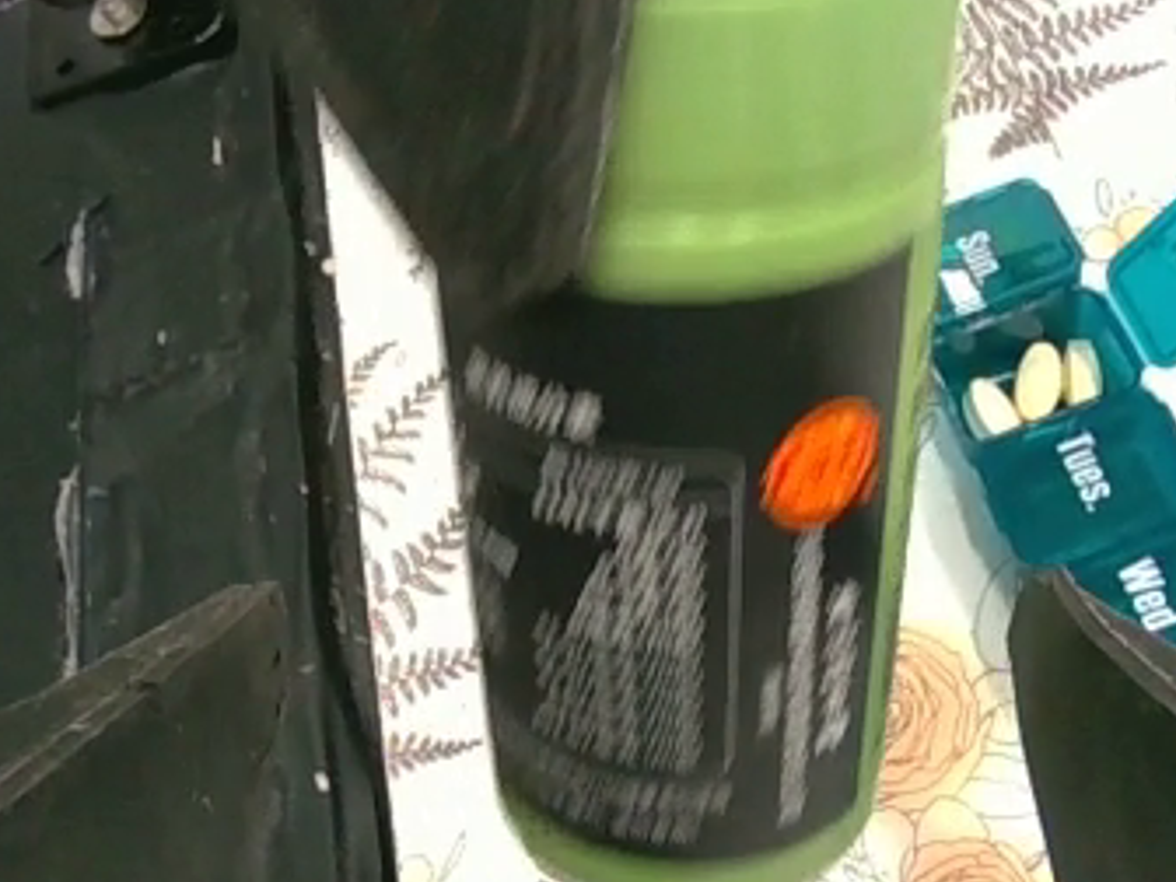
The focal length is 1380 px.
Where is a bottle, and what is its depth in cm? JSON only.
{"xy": [687, 432], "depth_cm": 12.0}
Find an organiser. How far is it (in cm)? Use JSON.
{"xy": [1093, 491], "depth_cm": 26.5}
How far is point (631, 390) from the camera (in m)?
0.119
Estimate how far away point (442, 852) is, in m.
0.289
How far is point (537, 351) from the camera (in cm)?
12.0
